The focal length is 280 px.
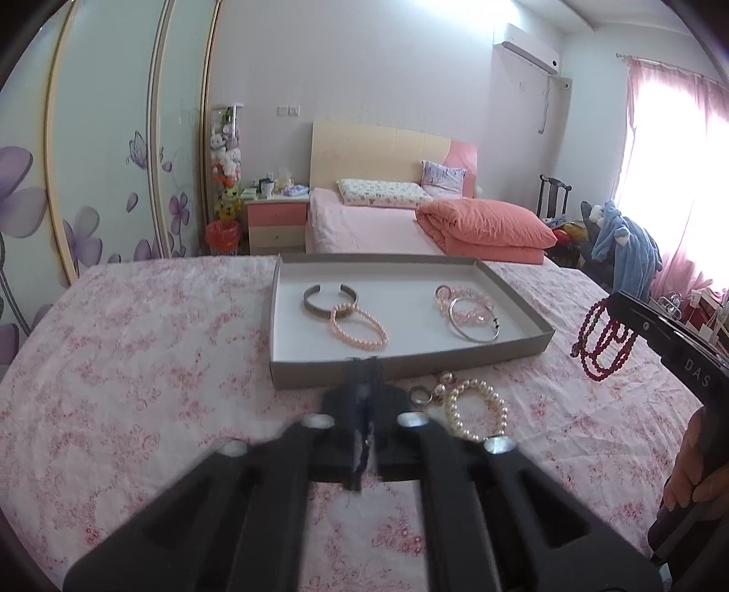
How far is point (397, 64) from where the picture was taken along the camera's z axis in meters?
1.700

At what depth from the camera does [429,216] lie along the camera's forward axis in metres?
1.592

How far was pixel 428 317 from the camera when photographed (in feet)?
1.132

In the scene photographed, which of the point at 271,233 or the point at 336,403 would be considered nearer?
the point at 336,403

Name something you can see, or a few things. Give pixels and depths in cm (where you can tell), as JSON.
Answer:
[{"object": "red bin", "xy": [223, 235], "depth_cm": 175.1}, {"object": "folded orange quilt", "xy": [487, 227], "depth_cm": 123.8}, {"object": "grey tray", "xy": [278, 314]}, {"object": "metal cuff", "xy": [330, 296], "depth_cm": 35.9}, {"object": "pink nightstand", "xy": [275, 223], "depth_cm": 190.9}, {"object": "silver bangle", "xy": [474, 324]}]

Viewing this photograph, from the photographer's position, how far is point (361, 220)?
1.567m

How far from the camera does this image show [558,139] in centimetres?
223.5

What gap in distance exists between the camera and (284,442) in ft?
0.224

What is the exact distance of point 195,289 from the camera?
1.121 ft

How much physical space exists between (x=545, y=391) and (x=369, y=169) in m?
2.186

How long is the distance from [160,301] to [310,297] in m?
0.213

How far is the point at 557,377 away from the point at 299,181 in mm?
2240

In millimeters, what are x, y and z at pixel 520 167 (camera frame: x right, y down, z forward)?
(1684, -1391, 2425)

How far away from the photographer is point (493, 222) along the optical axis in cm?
125.1

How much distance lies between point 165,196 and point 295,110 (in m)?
1.191

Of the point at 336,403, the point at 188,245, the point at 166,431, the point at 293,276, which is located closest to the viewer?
the point at 336,403

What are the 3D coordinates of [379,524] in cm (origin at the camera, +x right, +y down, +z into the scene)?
(1.1, 15.1, 14.0)

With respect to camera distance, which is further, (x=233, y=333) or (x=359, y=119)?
(x=359, y=119)
